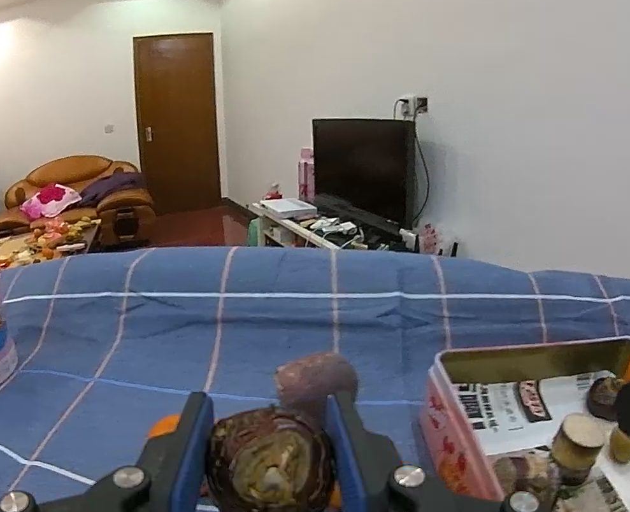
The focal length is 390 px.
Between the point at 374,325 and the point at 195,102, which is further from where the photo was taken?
the point at 195,102

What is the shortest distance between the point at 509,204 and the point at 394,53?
910 millimetres

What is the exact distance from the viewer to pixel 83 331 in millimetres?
299

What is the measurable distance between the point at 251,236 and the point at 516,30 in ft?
7.07

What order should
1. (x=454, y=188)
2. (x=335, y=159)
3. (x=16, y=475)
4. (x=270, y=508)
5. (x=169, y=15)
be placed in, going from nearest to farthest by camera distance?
(x=270, y=508), (x=16, y=475), (x=454, y=188), (x=335, y=159), (x=169, y=15)

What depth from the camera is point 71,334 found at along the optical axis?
0.30m

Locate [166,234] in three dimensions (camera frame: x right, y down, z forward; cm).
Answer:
(-137.6, -22.7, 347.0)

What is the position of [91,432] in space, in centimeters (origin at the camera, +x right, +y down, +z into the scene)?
(-14.0, 10.9, 19.8)

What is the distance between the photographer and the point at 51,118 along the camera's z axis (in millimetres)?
3235

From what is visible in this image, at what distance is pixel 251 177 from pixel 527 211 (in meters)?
2.85

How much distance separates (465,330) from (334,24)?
7.352 ft

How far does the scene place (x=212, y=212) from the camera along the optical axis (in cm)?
425.8

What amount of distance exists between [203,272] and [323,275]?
101 mm

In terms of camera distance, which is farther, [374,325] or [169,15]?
[169,15]

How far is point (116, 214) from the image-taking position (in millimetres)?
2887

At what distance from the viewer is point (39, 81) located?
10.048ft

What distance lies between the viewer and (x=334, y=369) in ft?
0.71

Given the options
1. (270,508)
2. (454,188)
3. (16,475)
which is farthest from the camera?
(454,188)

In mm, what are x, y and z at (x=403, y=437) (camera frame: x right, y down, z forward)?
(57, 109, 217)

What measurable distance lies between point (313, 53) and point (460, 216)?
4.923 feet

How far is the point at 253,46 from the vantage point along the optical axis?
3122 mm

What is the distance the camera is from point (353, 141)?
179.8 centimetres
